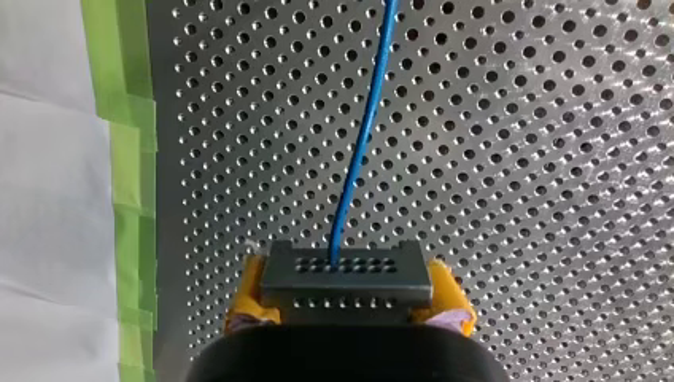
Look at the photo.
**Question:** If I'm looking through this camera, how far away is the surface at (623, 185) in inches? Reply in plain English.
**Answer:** The surface at (623, 185) sits about 14.3in away.

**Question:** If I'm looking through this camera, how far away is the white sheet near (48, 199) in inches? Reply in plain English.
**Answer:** The white sheet near (48, 199) sits about 18.0in away.

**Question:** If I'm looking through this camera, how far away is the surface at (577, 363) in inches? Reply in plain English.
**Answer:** The surface at (577, 363) sits about 17.9in away.

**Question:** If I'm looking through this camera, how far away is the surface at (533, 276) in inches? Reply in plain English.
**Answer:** The surface at (533, 276) sits about 16.3in away.

